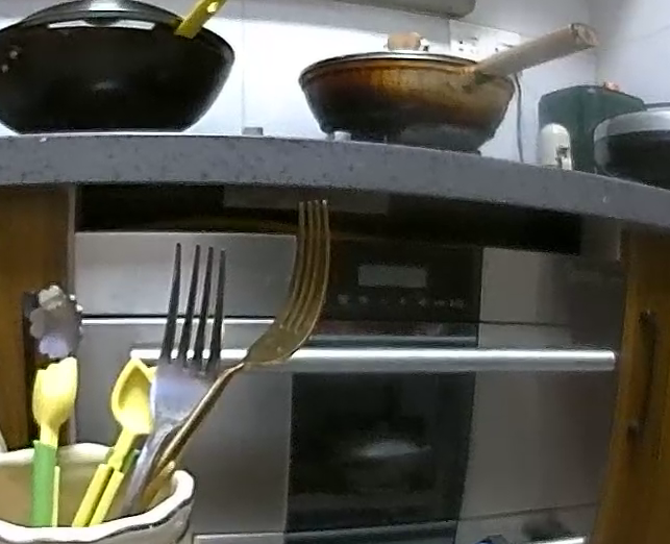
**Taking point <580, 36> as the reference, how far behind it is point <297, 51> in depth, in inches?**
Depth difference is 20.6 inches.

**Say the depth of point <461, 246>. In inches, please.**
25.2 inches from the camera.

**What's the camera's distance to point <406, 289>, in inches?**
Its depth is about 24.5 inches.

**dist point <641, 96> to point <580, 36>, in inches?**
approx 27.7 inches

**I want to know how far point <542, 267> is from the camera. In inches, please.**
About 26.3 inches from the camera.

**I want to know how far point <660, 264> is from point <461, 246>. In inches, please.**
About 11.1 inches apart.

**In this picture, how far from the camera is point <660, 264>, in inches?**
I'd say 28.2 inches.

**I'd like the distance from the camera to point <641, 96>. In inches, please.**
I'd estimate 48.4 inches.

